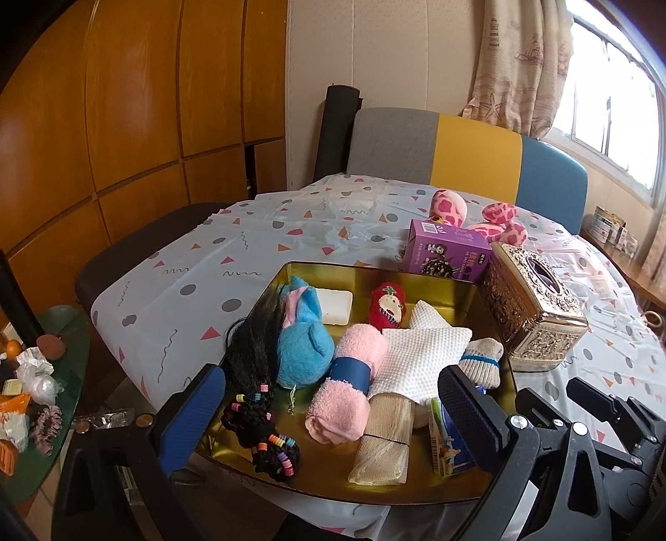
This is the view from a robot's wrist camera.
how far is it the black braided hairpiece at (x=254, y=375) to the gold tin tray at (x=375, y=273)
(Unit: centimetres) Estimated: 21.0 cm.
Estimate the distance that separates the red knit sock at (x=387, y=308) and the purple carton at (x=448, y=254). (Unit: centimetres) It's about 11.8 cm.
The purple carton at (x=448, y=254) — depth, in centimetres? Close to 32.2 cm.
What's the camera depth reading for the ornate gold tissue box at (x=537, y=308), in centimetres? Maybe 21.1 cm.
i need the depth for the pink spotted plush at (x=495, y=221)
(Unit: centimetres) Roughly 39.8 cm.
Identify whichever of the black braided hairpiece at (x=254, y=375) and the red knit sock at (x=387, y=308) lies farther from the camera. The red knit sock lies farther out.
